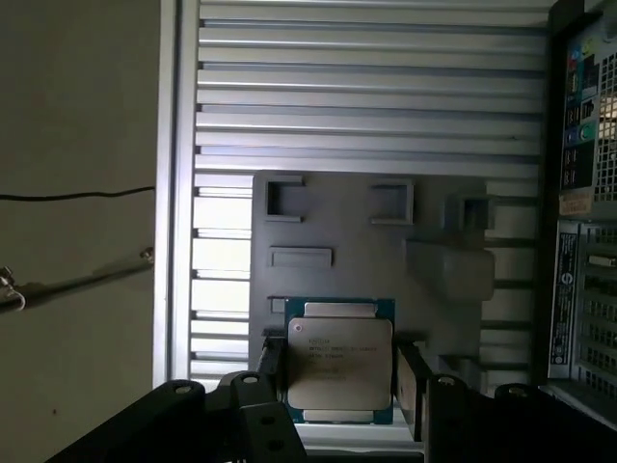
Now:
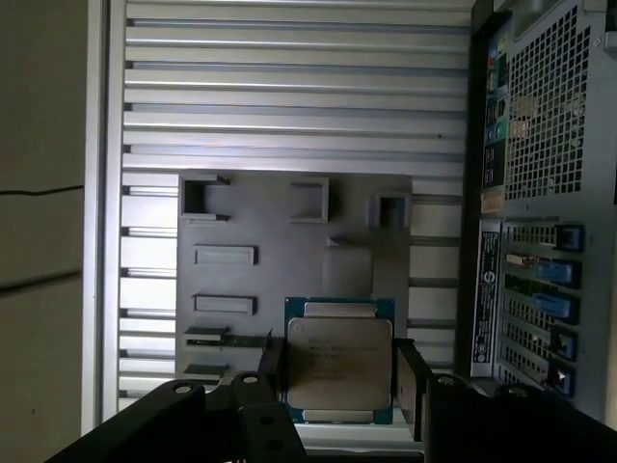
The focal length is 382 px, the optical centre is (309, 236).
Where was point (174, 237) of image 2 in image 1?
[247, 239]
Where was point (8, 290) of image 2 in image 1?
[57, 292]
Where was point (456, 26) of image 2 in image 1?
[531, 27]
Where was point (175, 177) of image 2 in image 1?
[249, 178]
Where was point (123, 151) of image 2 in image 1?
[195, 152]
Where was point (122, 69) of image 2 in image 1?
[195, 70]
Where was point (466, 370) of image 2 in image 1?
[543, 372]
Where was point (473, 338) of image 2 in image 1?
[551, 339]
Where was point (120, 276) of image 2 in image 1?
[192, 278]
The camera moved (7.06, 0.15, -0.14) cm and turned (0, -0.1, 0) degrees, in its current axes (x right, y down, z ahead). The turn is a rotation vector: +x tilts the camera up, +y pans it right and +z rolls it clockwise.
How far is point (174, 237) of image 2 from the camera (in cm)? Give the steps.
Same point in image 1: (247, 239)
Lens distortion: small
With the camera's turn undone = (247, 239) rotated by (0, 0.1, 0) degrees = (248, 239)
Parallax in x = 248 - 174 = 74 px
Pixels from centre = 248 - 309 = -61 px
Depth = (focal length × move right - pixels from centre × move ahead) / parallax = (382 × 7.06 - (-61) × (-0.14)) / 74 = (2696.92 - 8.54) / 74 = 2688.38 / 74 = 36.3 cm
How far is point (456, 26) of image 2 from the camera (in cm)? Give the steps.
Same point in image 1: (531, 27)
Lens distortion: small
With the camera's turn undone = (531, 27) rotated by (0, 0.1, 0) degrees = (532, 27)
Parallax in x = 532 - 456 = 76 px
Pixels from centre = 532 - 309 = 223 px
Depth = (focal length × move right - pixels from centre × move ahead) / parallax = (382 × 7.06 - 223 × (-0.14)) / 76 = (2696.92 - (-31.22)) / 76 = 2728.14 / 76 = 35.9 cm
